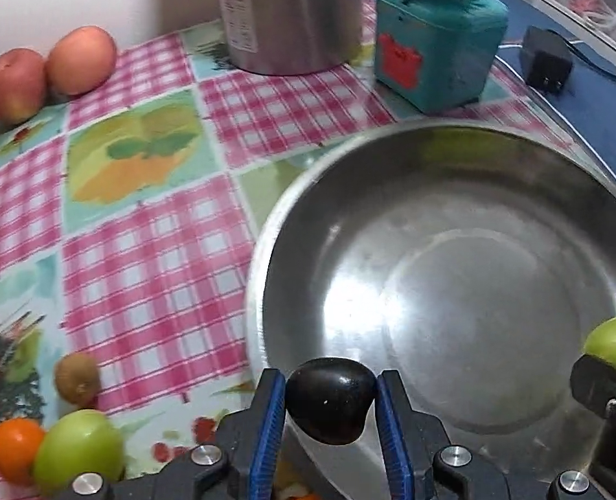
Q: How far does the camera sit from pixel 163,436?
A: Estimated at 16.6 centimetres.
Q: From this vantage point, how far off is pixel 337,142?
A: 26.0 centimetres from the camera.
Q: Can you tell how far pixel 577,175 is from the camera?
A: I'd say 20.2 centimetres.
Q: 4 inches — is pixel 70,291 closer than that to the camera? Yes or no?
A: No.
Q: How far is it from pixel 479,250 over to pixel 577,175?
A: Straight line: 8.4 centimetres.
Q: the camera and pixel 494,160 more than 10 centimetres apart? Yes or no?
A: Yes.
